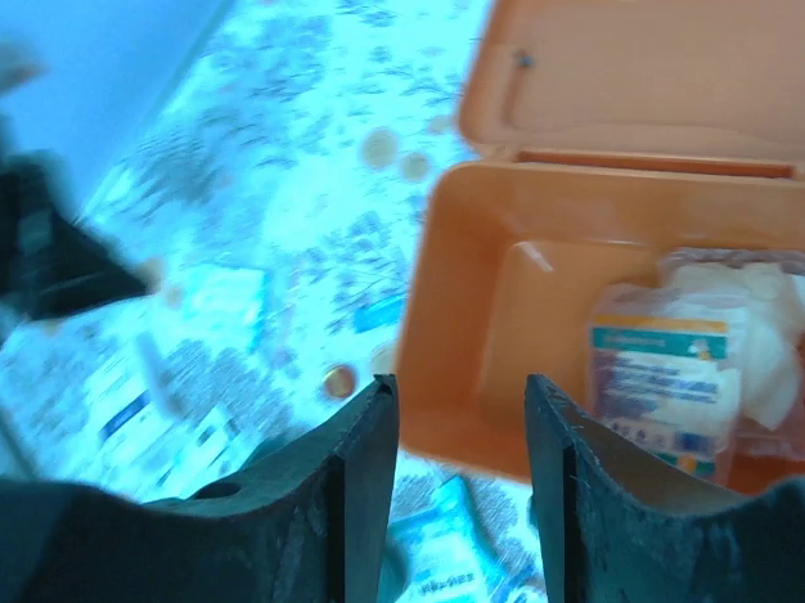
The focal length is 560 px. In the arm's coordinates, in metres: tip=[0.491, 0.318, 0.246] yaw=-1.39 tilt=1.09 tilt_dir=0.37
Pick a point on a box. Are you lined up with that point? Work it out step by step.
Box: pixel (673, 122)
Where the gripper would land if it went straight down: (590, 401)
Gap right in the picture: about 0.063 m
Gap up in the picture: about 0.142 m
Picture right, in the arm's axes = (cos(yaw), sin(yaw)) = (cos(-1.39), sin(-1.39)) = (0.180, -0.984)
Picture up, in the arm's axes = (-sin(yaw), cos(yaw)) = (0.984, 0.180)
Move = gap right * picture right + gap up * picture up = 0.063 * (0.180, -0.984) + 0.142 * (0.984, 0.180) = (0.151, -0.036) m
Target = tip + move = (0.491, 0.318) + (0.151, -0.036) = (0.642, 0.282) m
Length of the move = sqrt(0.151^2 + (-0.036)^2) = 0.155 m
Lined up (within 0.02 m)? 0.155 >= 0.02, so no
